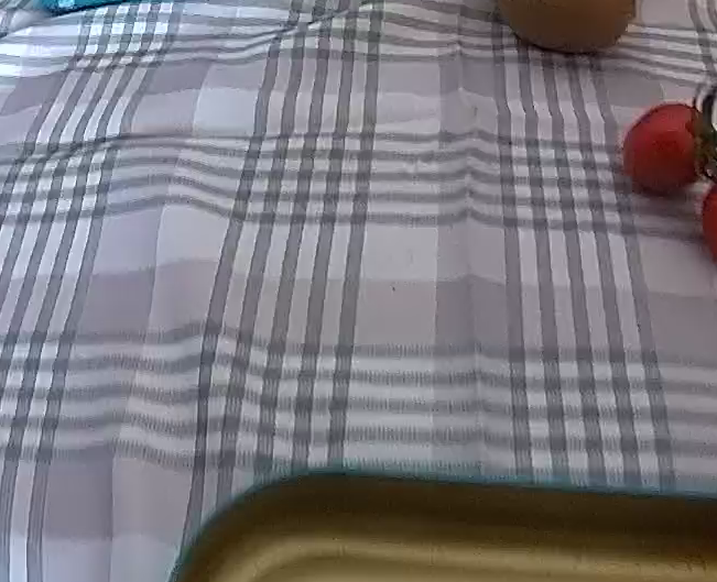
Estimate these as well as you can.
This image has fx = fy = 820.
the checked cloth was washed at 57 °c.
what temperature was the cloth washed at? 57 °c
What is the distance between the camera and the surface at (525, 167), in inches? 11.8 inches
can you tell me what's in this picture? a gold tray with a teal rim, some tomatoes and a round brownish object sit on a grey and white checked cloth.
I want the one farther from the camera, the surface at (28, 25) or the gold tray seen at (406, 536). The surface at (28, 25)
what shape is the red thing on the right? round
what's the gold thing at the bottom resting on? a checked cloth
